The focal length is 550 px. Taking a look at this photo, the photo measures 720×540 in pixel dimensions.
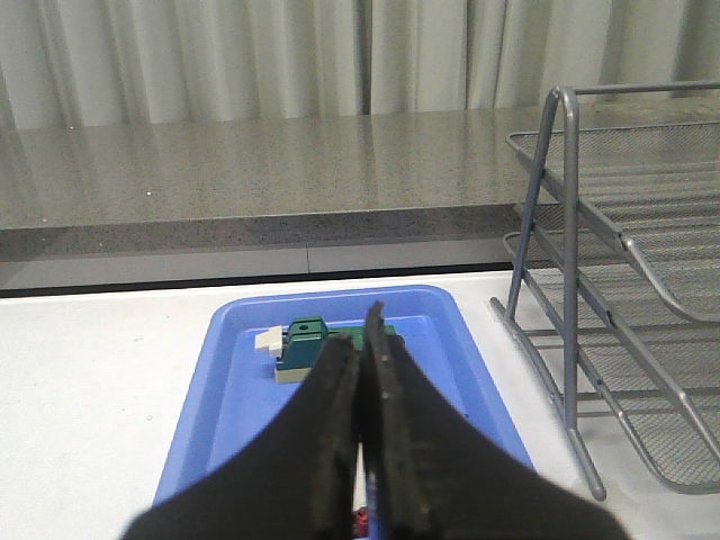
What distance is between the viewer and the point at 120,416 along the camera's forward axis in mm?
502

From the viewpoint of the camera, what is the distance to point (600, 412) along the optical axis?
1.570 ft

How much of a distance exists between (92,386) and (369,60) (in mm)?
954

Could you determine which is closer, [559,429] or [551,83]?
[559,429]

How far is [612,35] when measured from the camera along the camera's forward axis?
1.281 meters

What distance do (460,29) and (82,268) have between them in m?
0.917

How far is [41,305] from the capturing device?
701mm

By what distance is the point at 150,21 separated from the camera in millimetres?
1184

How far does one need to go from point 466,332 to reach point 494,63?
2.962 feet

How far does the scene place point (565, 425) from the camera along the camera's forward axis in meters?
0.444

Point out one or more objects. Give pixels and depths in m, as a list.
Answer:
- green-and-beige block [303,350]: 0.515 m
- blue tray [236,383]: 0.534 m

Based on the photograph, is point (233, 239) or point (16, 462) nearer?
point (16, 462)

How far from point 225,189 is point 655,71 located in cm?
107.2

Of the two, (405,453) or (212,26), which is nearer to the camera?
(405,453)

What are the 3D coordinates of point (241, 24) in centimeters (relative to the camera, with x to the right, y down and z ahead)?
(-26.2, -48.4, 121.6)

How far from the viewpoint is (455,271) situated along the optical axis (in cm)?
73.4

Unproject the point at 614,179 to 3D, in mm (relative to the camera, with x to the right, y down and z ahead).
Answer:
(257, -66, 563)

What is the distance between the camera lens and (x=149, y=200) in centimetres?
75.8
